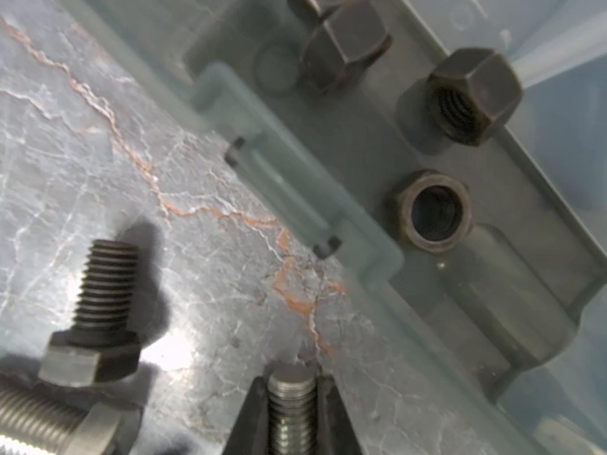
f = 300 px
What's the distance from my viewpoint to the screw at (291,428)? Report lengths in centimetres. 8.2 cm.
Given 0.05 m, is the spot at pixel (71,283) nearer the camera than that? No.
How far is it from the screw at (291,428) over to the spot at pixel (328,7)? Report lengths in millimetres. 105 mm.
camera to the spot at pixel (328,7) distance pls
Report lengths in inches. 3.0 in.
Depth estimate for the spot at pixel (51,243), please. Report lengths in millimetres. 87 mm.
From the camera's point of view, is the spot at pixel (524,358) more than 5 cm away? Yes.
